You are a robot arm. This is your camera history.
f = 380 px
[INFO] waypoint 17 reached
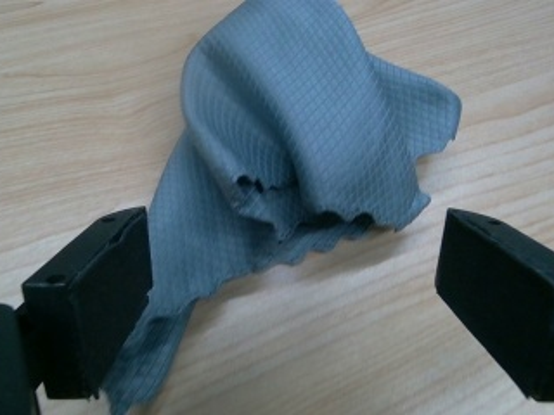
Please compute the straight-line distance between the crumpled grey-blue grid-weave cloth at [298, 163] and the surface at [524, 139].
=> Around 128 millimetres
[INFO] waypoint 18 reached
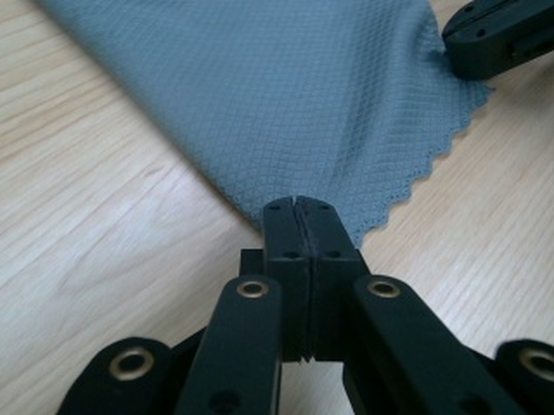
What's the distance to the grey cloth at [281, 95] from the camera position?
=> Around 125 millimetres
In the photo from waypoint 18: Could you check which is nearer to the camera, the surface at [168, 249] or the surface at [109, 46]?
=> The surface at [168, 249]
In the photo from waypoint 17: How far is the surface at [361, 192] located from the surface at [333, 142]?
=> Around 19 millimetres
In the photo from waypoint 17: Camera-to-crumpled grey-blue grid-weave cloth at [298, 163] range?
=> Around 126 millimetres
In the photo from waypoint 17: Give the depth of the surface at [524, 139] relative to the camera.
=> Around 185 millimetres
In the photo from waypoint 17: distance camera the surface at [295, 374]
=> Around 119 millimetres
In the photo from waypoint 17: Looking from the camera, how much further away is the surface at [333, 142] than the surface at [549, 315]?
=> Around 62 millimetres
